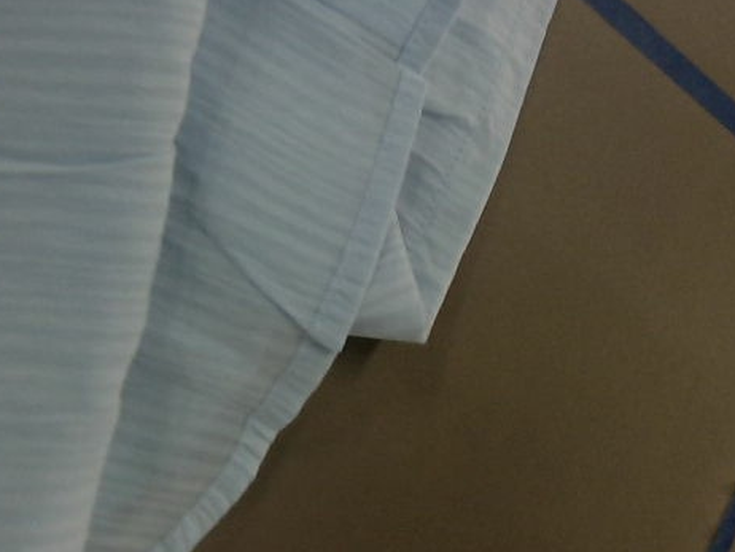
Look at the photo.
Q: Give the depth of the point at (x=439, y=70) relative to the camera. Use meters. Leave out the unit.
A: 0.213
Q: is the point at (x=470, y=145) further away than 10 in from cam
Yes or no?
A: no
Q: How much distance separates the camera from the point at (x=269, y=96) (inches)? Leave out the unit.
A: 7.6
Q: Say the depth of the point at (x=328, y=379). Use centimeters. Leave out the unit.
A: 21.0
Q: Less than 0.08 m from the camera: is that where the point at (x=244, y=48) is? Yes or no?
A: no
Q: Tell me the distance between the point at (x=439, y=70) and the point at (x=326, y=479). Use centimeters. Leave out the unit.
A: 12.2
